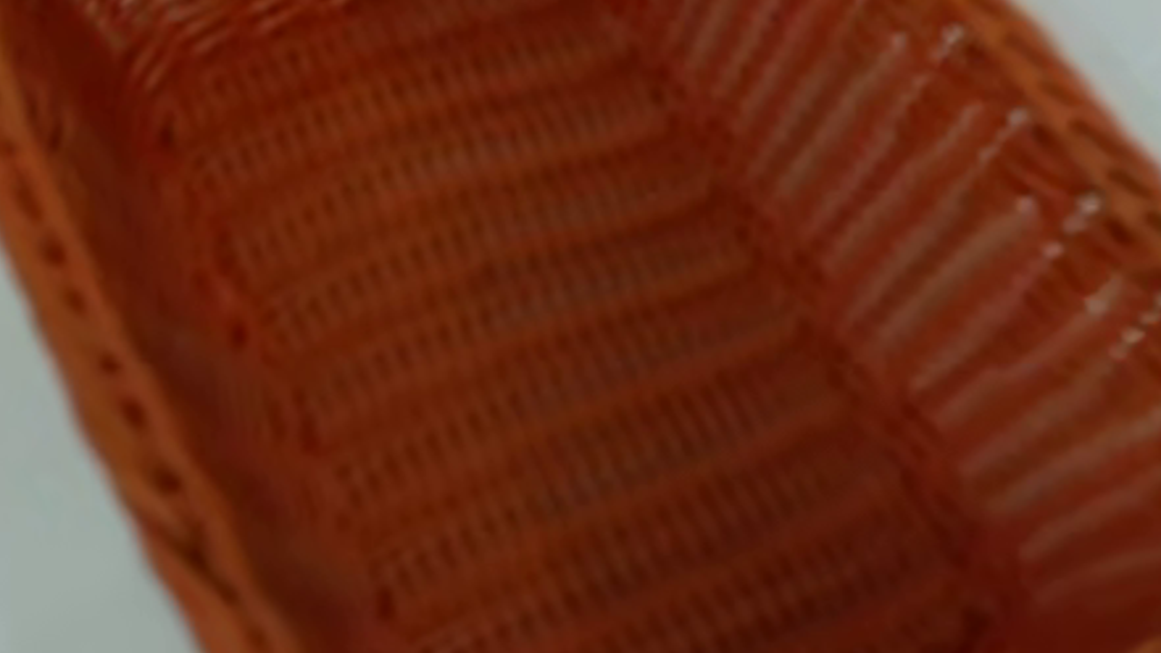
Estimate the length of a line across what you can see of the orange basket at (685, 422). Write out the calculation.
Real size: about 20.2 cm
Edges: (115, 476), (1077, 82)
Size in the image = sqrt((1077 - 115)^2 + (476 - 82)^2) = 1040 px
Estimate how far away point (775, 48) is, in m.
0.375
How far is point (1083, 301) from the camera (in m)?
0.319
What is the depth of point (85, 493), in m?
0.354
